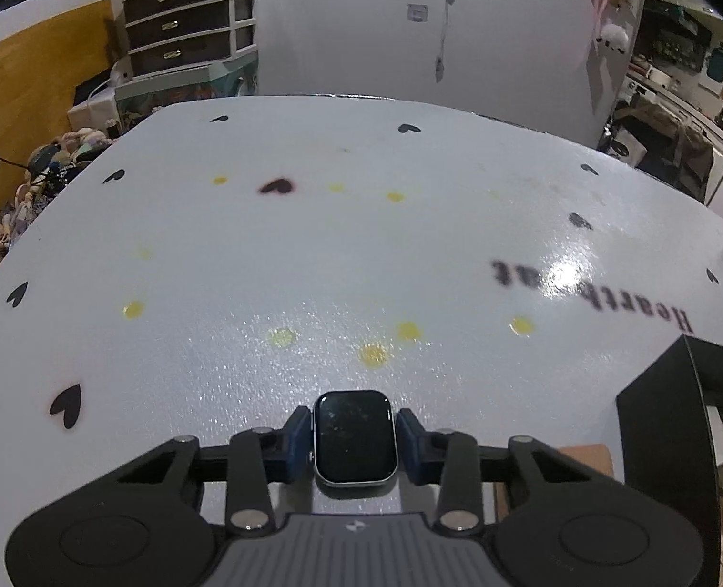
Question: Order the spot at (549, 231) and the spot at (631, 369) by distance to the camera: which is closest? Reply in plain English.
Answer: the spot at (631, 369)

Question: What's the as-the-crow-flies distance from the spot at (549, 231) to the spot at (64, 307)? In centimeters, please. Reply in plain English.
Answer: Roughly 41.0 cm in a straight line.

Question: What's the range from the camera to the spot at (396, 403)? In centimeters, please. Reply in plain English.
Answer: That's 17.4 cm.

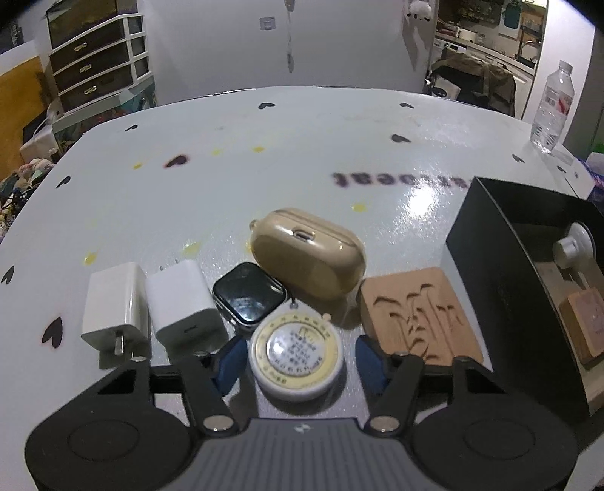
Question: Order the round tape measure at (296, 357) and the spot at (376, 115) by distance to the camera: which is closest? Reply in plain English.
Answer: the round tape measure at (296, 357)

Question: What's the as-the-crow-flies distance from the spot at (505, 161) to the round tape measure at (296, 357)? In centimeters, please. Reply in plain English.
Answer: Roughly 43.5 cm in a straight line.

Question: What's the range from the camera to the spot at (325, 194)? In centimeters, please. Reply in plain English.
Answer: That's 25.6 cm.

